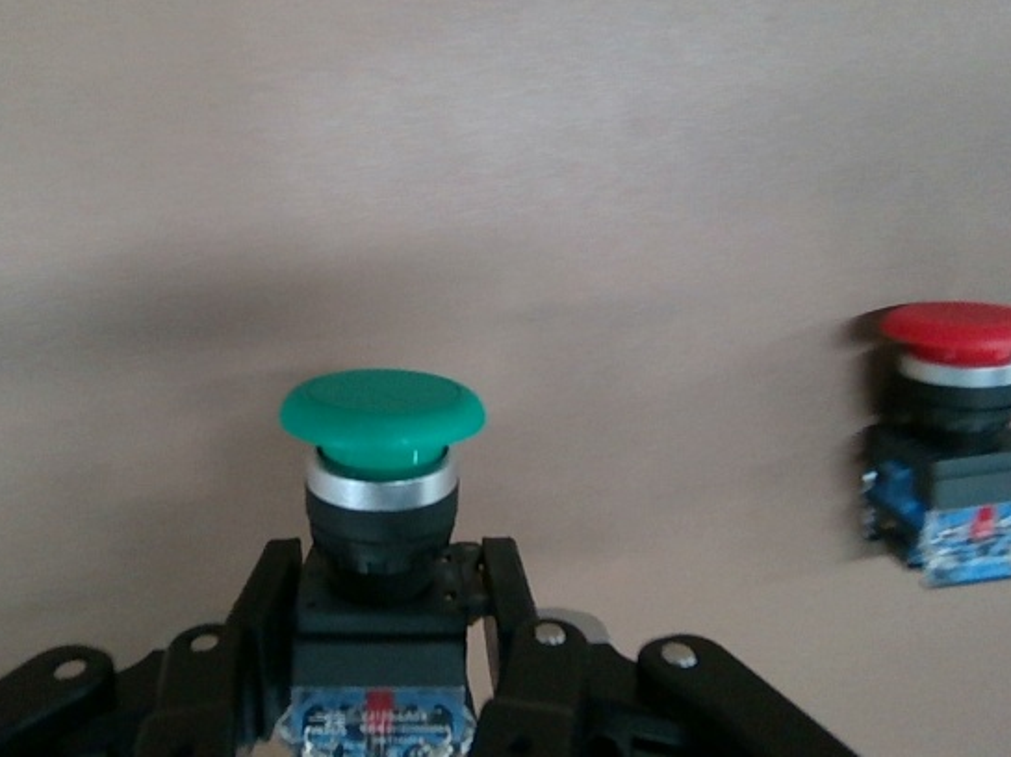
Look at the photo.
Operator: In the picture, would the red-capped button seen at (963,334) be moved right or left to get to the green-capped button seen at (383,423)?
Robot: left
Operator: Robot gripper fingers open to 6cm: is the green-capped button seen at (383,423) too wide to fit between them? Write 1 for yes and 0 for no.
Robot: 0
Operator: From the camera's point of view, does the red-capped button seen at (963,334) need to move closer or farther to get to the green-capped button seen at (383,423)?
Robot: closer
